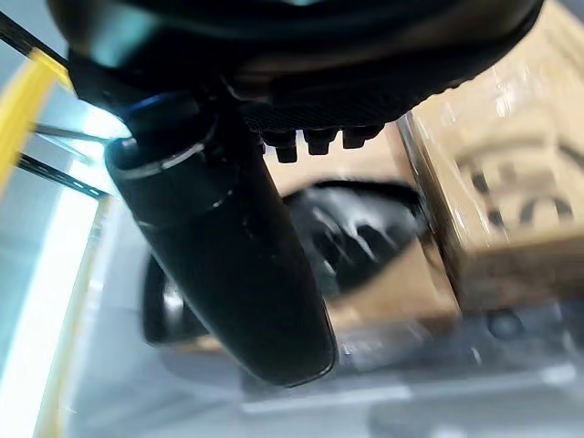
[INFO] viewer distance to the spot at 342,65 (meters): 0.047
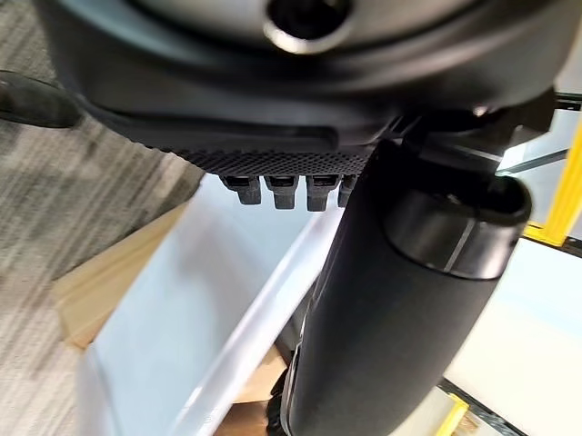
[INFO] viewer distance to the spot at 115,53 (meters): 0.044
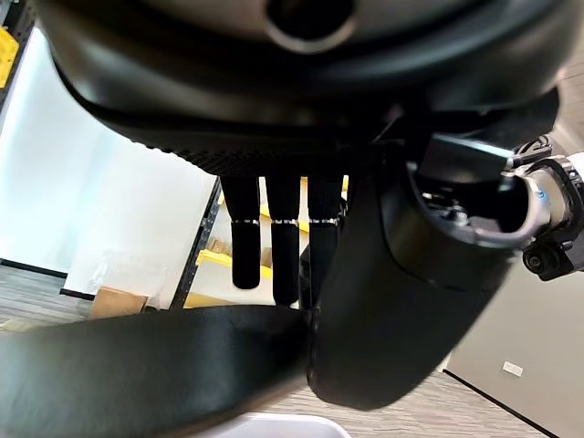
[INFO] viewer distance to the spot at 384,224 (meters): 0.060
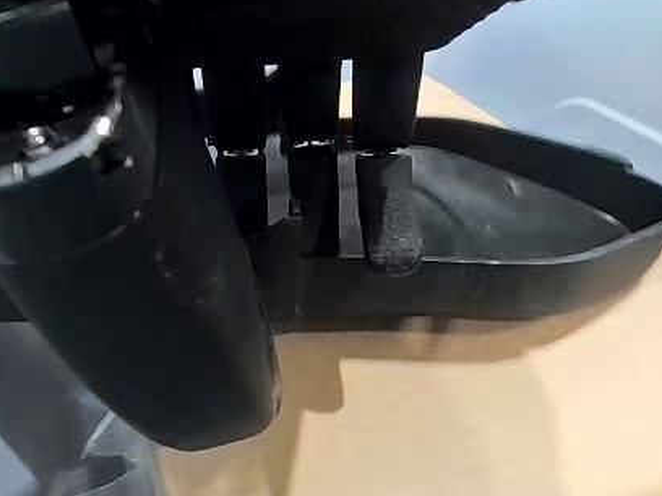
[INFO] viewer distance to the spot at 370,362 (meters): 0.136
